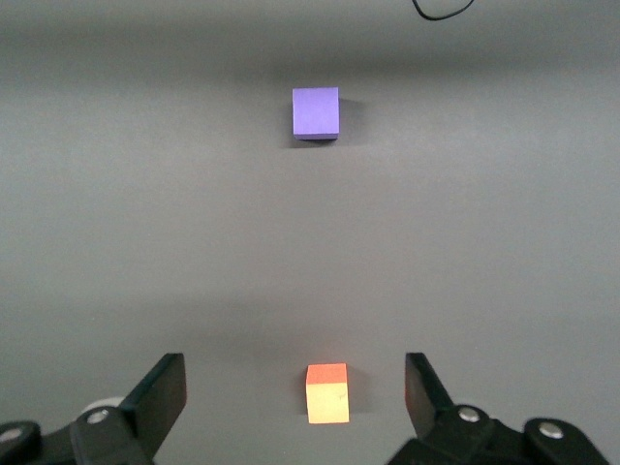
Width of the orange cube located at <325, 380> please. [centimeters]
6.0
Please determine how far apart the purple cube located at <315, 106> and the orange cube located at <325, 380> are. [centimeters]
39.4
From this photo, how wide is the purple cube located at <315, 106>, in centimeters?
6.1
